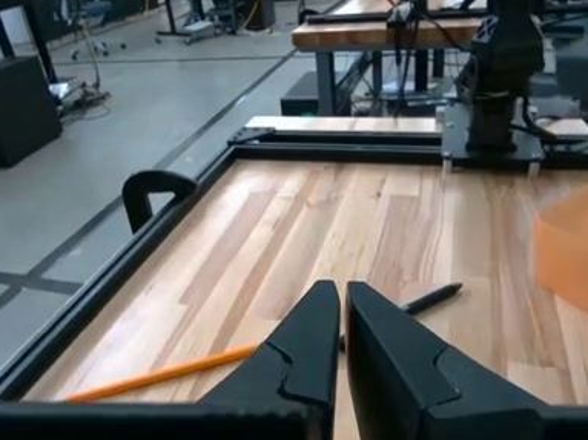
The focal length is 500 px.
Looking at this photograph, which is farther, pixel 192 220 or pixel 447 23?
pixel 447 23

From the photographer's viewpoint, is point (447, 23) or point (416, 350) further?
point (447, 23)

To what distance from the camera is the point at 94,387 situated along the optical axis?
0.399 m

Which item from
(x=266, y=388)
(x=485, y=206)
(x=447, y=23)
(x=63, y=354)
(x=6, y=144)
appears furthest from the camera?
(x=6, y=144)

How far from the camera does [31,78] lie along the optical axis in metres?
3.454

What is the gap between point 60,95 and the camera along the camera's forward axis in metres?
4.184

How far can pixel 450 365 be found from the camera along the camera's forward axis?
0.223 feet

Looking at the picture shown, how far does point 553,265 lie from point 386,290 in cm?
14.6

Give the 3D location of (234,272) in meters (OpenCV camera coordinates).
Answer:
(-0.062, 0.054, 0.519)

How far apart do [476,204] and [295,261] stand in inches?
9.03

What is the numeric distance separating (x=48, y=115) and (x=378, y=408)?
4045mm

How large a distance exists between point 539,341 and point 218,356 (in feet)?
0.849

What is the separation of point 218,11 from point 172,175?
19.213 feet

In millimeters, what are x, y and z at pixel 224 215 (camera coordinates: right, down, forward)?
(-86, -6, 623)

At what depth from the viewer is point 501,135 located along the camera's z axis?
651 millimetres

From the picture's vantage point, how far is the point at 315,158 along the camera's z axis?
73.7cm

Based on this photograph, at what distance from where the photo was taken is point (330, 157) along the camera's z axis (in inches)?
28.72

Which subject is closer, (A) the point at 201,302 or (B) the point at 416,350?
(B) the point at 416,350

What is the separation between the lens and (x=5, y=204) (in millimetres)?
2883

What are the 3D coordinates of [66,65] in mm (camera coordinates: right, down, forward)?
(-2405, -1642, 5281)

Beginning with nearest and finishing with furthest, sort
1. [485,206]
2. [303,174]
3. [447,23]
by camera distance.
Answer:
[485,206] → [303,174] → [447,23]

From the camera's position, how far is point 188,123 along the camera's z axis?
3.776 meters

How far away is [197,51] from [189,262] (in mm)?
5577
